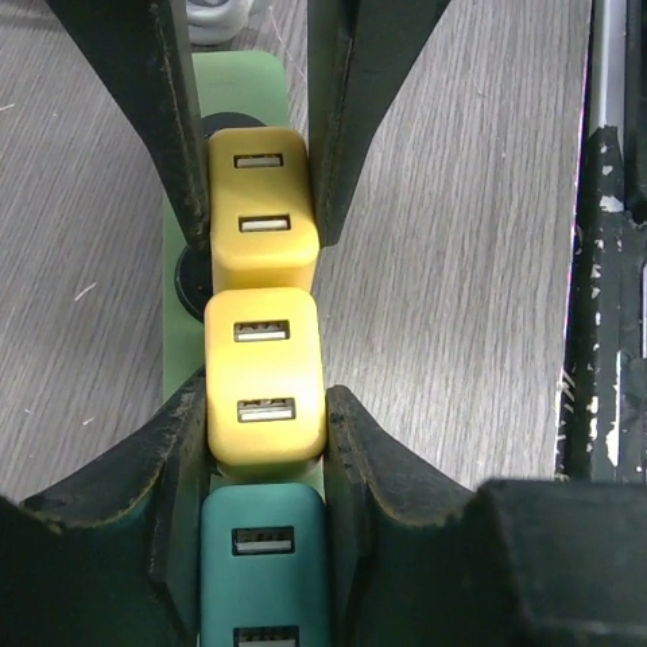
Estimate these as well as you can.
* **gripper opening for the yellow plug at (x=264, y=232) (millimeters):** 24
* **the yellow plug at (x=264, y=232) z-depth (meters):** 0.140
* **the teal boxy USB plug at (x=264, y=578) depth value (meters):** 0.109
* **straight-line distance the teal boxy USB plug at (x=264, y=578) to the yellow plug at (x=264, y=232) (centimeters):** 7.6
